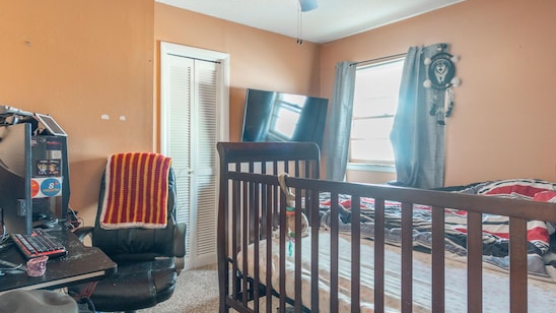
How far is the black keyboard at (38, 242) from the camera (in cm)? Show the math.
Edge pixels: (10, 234), (66, 252)
True span ~ 24.2 cm
Span in pixels = sqrt((66 - 10)**2 + (252 - 234)**2) = 59 px
Focal length ~ 340 px
Depth = focal length * true span / span in pixels = 340 * 24.2 / 59 = 139.5 cm
